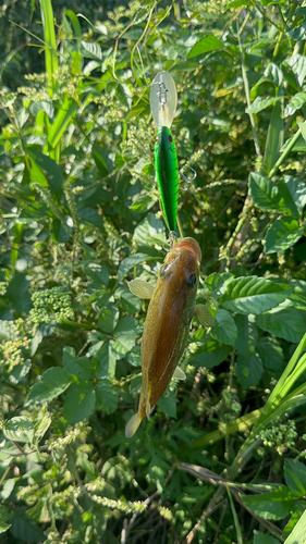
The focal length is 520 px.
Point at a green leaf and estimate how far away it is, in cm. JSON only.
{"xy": [273, 138], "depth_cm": 52.3}
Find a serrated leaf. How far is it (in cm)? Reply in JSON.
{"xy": [254, 295], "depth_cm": 45.1}
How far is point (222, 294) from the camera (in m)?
0.456
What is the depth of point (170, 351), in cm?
33.0
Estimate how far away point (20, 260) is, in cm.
62.3
